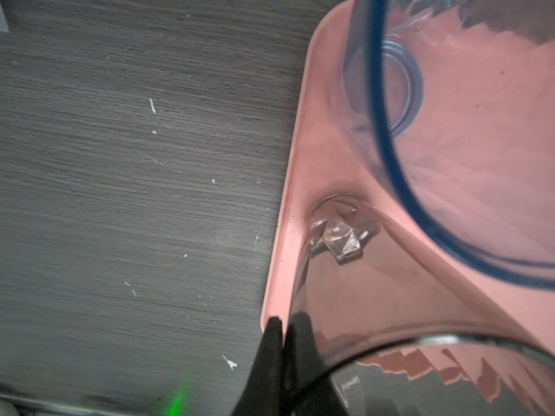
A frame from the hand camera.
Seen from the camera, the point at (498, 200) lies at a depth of 17.5 cm.
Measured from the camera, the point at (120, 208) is 20.7 cm away.
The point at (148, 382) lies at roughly 27.7 cm from the camera.
